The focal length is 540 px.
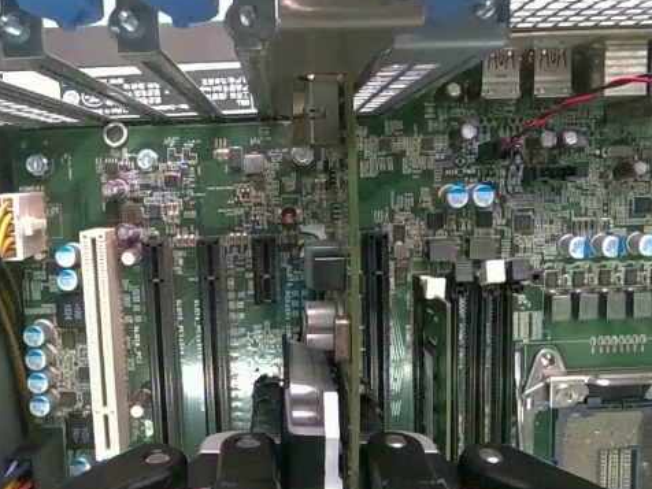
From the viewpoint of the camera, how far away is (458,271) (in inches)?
7.59

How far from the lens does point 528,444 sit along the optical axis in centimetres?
22.0

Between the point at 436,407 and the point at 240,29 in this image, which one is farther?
the point at 436,407

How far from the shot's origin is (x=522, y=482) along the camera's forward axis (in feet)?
0.316

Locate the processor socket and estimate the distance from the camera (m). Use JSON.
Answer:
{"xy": [617, 430], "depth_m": 0.222}

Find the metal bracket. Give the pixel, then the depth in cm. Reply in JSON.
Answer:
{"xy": [332, 13], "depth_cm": 8.4}

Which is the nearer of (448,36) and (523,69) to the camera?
(448,36)

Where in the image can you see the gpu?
(348, 307)

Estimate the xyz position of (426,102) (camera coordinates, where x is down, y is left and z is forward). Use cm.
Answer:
(-5.3, -3.7, 20.2)

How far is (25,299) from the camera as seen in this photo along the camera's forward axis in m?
0.198

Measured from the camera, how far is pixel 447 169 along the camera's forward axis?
206mm

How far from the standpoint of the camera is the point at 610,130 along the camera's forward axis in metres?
0.209

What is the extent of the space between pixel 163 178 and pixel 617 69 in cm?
15.8

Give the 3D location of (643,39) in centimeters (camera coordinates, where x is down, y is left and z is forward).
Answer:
(-6.5, -10.0, 17.7)

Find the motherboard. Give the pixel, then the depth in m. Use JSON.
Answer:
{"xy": [199, 210], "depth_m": 0.200}

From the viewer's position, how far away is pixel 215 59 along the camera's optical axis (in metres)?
0.107

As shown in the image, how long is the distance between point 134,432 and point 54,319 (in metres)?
0.054

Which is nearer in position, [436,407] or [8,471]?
[8,471]

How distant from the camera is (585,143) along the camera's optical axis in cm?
20.9

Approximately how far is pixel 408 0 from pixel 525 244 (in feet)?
0.480

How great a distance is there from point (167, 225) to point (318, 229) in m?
0.057
